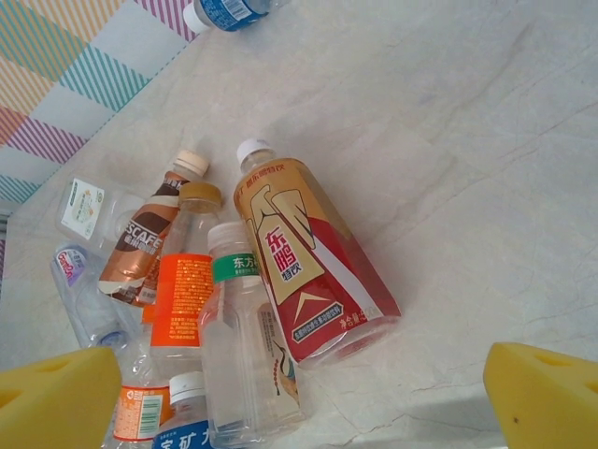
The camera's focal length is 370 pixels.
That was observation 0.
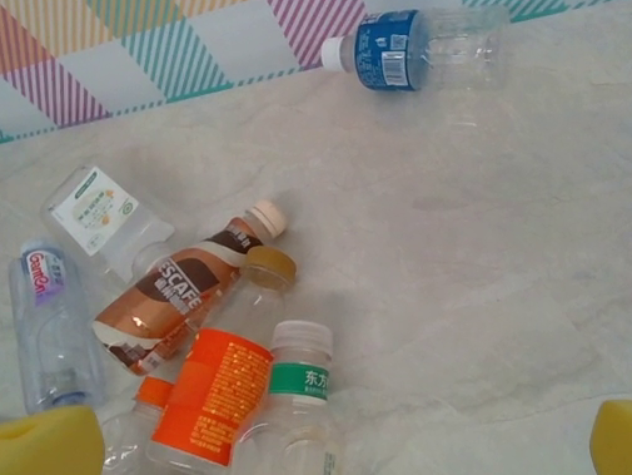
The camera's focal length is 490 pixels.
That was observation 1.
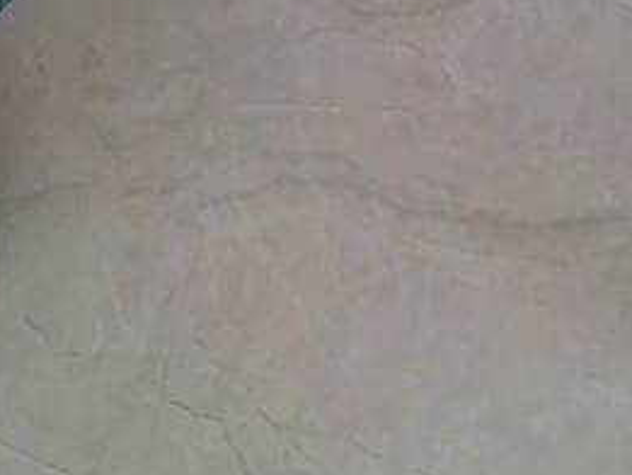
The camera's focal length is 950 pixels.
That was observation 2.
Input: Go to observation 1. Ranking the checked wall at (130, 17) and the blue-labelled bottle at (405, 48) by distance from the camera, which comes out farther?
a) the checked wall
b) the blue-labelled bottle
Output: a
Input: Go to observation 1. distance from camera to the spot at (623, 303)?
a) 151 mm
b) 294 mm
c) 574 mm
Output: b
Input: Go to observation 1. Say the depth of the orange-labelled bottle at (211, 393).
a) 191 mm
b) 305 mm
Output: b
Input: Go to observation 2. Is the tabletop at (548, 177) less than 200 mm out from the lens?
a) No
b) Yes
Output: a
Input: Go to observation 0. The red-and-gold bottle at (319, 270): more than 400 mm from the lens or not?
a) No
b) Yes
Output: a
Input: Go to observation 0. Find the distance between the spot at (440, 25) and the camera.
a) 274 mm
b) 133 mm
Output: a
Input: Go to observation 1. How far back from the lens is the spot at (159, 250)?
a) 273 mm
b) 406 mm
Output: b
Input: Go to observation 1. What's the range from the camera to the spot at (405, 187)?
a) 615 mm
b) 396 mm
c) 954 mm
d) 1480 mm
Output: b
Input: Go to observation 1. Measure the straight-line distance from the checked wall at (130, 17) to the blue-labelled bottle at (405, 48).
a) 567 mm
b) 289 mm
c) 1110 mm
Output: b
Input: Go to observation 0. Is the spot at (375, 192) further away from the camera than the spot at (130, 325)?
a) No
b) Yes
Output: a
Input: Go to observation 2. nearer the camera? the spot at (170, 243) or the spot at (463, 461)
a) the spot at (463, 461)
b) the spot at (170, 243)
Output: a
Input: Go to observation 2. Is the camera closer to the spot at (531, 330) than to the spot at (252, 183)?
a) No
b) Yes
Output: b
